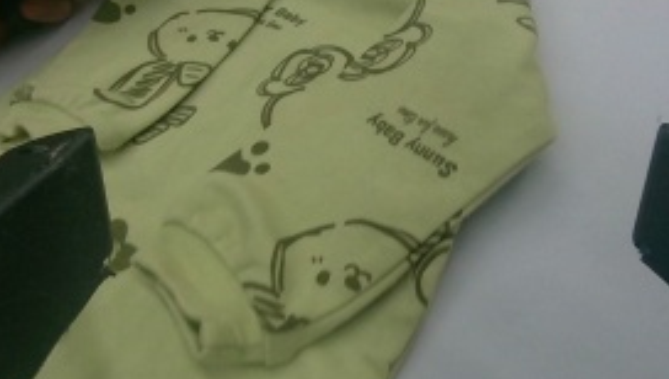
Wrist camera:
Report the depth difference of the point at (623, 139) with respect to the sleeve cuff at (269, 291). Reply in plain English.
The range offset of the point at (623, 139) beyond the sleeve cuff at (269, 291) is 0.028 metres.
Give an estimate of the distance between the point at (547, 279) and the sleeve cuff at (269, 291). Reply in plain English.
Between the point at (547, 279) and the sleeve cuff at (269, 291), the distance is 0.091 metres.
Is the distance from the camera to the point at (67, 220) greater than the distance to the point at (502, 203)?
No.
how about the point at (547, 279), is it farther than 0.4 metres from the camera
No.
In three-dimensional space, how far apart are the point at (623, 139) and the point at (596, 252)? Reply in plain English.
The vector from the point at (623, 139) to the point at (596, 252) has a length of 0.051 metres.
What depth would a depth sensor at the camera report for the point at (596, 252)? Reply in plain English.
The image puts the point at (596, 252) at a depth of 0.179 metres.
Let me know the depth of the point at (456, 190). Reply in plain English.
The camera's distance to the point at (456, 190) comes out to 0.178 metres.
